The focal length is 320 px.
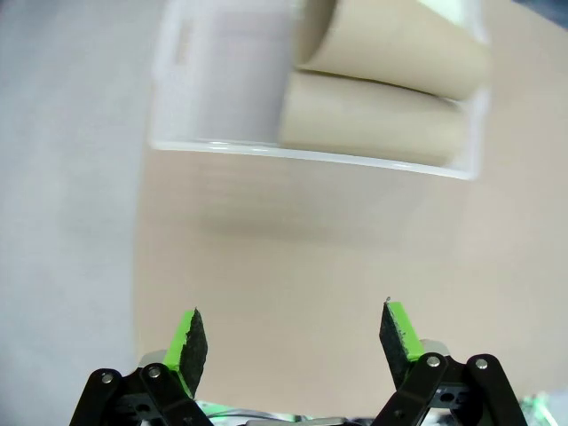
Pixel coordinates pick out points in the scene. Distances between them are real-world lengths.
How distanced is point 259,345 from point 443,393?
0.299 m

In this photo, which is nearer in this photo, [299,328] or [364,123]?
[364,123]

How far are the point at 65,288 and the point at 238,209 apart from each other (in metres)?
1.449

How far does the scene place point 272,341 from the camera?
1.177ft

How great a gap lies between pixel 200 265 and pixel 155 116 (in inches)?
6.89

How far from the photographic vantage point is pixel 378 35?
0.600ft

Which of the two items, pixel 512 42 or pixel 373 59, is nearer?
pixel 373 59

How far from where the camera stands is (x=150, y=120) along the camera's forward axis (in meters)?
0.330

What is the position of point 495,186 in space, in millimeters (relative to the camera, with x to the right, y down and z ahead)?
(248, -36, 320)

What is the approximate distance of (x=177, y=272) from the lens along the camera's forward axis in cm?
35.1

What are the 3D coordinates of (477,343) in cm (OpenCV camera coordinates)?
(26.0, 16.8, 35.4)

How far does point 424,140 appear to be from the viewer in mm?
250

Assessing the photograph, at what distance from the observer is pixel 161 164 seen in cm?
33.6

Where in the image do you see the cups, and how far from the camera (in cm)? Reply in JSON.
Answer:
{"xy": [390, 89], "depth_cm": 24.3}

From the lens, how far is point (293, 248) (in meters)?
0.342

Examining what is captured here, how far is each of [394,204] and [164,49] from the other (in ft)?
1.023

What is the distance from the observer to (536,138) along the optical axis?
1.005 ft

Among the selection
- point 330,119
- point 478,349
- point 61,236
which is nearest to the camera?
point 330,119
